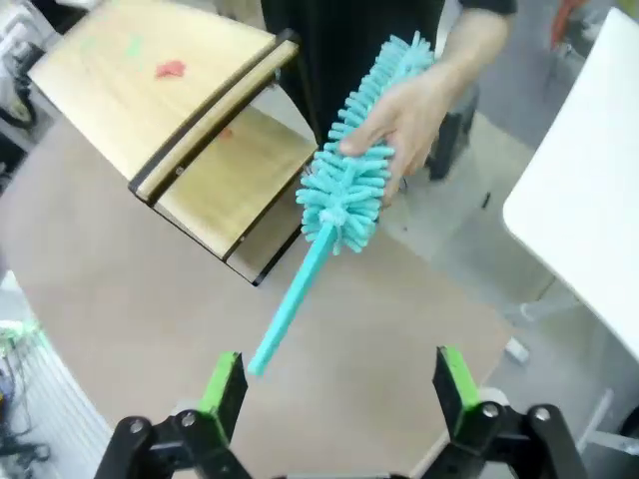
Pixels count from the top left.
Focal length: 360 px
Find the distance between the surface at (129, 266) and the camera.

63.4cm

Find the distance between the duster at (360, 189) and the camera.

31.4cm

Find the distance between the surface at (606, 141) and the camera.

62.0cm

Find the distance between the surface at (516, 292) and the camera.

139.3cm

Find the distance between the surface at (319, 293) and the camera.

58.1cm

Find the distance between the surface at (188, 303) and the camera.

60.0cm

